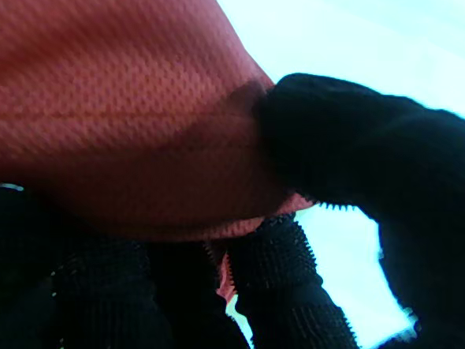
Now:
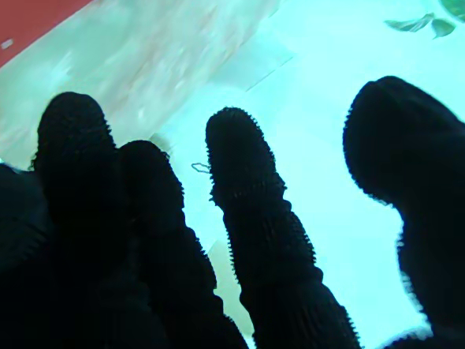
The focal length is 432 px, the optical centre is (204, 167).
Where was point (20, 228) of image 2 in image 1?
on the gripper
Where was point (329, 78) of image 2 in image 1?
out of view
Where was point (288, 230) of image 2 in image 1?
on the gripper
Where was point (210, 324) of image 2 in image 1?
on the gripper
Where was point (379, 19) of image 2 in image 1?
out of view
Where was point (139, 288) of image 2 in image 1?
on the gripper
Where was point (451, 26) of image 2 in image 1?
out of view
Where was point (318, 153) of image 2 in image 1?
out of view
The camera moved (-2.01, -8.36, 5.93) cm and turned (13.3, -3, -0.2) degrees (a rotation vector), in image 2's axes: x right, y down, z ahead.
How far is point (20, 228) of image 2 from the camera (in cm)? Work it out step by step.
Match in image 1: it moves with the camera, so can't triangulate
Estimated depth ≈ 8.2 cm
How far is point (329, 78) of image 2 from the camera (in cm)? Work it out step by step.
Match in image 1: out of view, so can't triangulate
Estimated depth ≈ 65.4 cm
